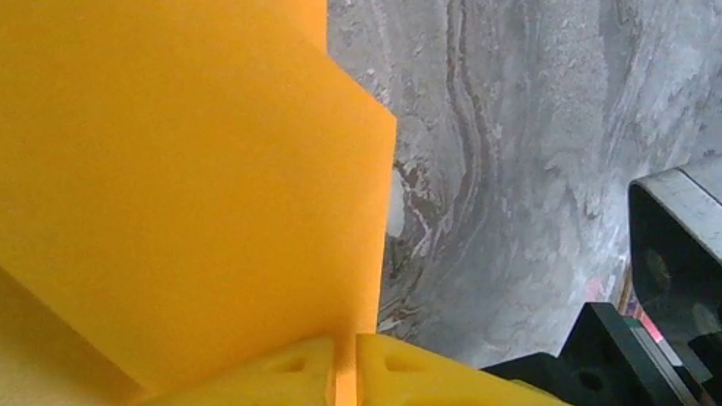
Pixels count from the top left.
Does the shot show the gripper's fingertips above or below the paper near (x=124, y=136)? Below
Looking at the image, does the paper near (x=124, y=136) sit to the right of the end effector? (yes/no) No
